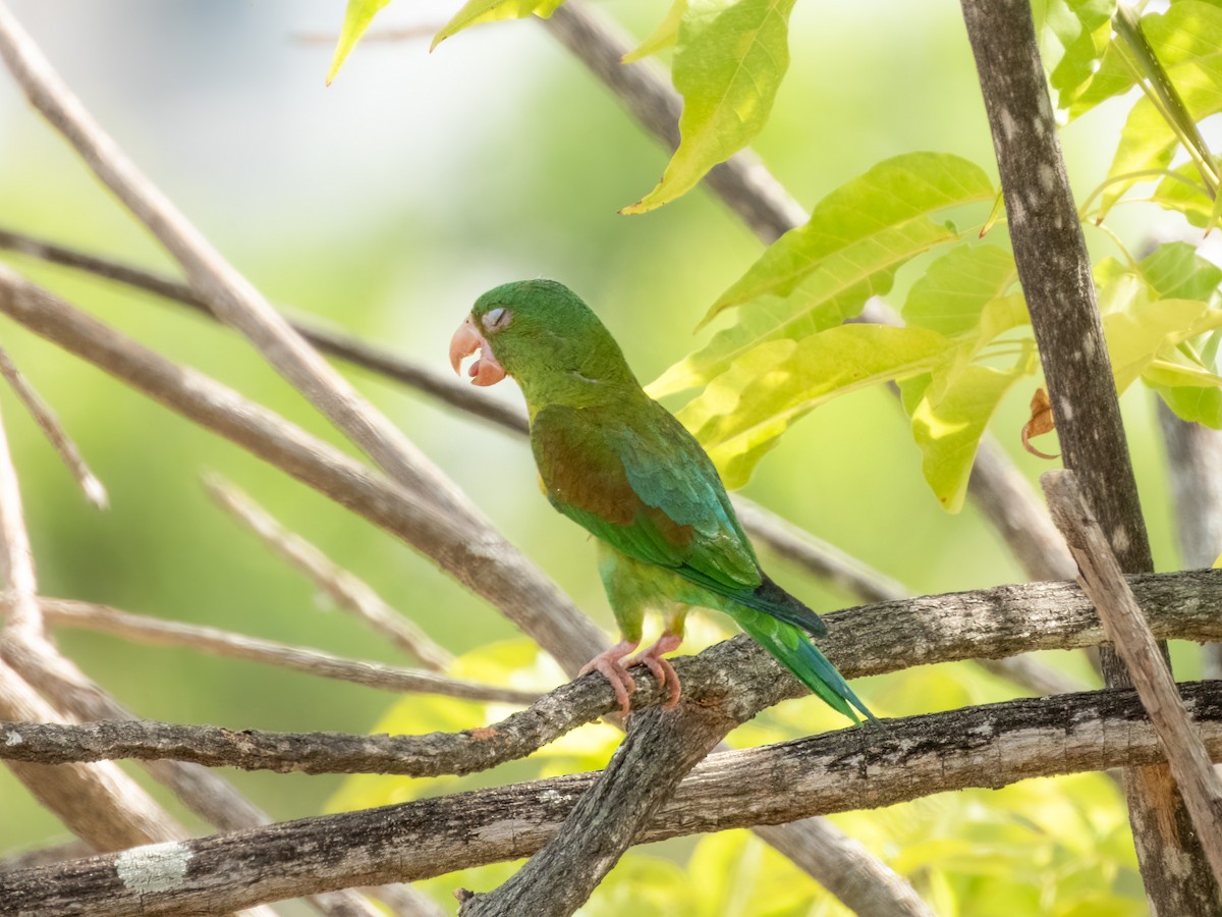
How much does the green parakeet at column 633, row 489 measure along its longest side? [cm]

About 17.6 centimetres.

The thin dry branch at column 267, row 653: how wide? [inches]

About 0.3 inches.

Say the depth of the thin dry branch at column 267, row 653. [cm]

About 59.5 centimetres.

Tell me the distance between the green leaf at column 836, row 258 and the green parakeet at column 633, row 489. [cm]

About 9.3 centimetres.

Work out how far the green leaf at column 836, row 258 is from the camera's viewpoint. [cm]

About 55.7 centimetres.

